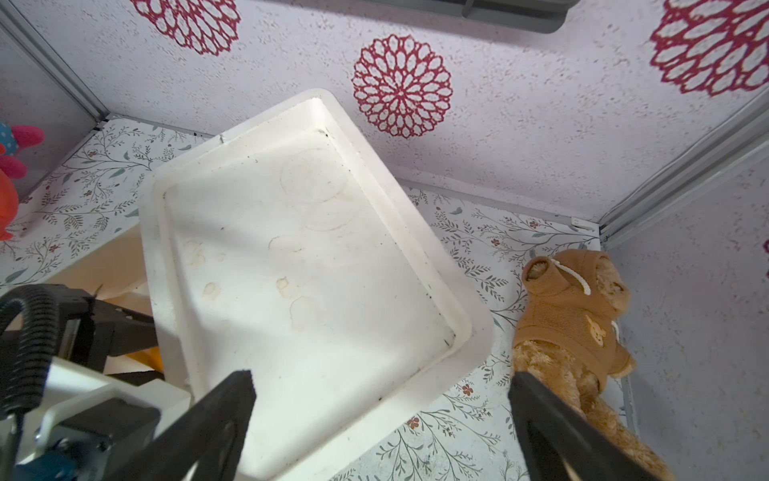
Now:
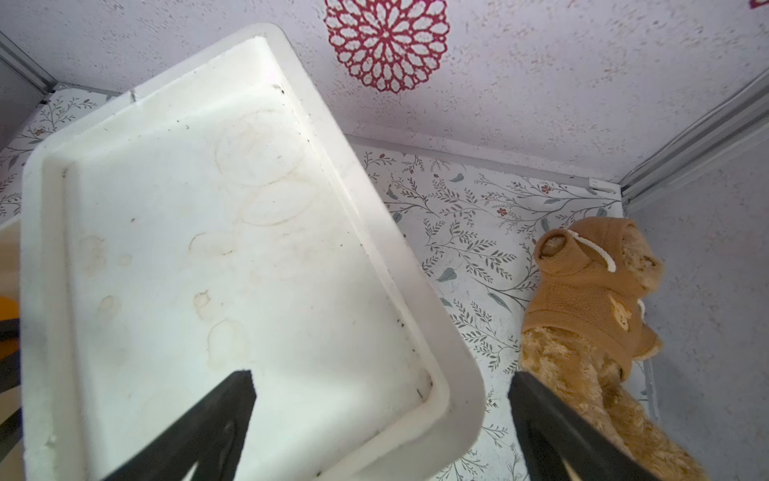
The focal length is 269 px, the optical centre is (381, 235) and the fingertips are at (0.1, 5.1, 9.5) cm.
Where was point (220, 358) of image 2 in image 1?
[300, 323]
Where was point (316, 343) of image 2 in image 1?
[369, 311]
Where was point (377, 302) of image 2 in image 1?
[410, 282]
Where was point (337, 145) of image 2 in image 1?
[381, 172]
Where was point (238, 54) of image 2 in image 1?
[298, 110]
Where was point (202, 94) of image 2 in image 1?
[269, 137]
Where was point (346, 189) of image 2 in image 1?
[390, 201]
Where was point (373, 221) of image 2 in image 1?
[413, 223]
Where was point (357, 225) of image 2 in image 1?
[395, 228]
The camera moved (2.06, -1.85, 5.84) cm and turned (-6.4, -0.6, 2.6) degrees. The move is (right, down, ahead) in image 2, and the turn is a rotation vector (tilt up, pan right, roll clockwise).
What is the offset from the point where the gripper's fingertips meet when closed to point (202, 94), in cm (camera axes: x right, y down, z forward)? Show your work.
Same point in image 1: (269, 137)
Lens distortion: small
Without the rotation = (269, 137) rotated by (6.4, 0.6, -2.6) degrees = (262, 107)
Parallax in x = 262 - 202 = 60 px
Pixels from centre = 262 - 381 = -119 px
Depth = (focal length * move right - pixels from centre * move ahead) / parallax = (269 * 2.06 - (-119) * 5.84) / 60 = (554.14 - (-694.96)) / 60 = 1249.1 / 60 = 20.8 cm
Right of the camera ~ -13.8 cm
Down from the camera ~ -10.2 cm
From the fingertips = (right, down, depth) - fingertips = (-13.8, -10.2, 20.8) - (0.1, 5.1, 9.5) = (-13.9, -15.3, 11.3) cm
Between the fingers? no
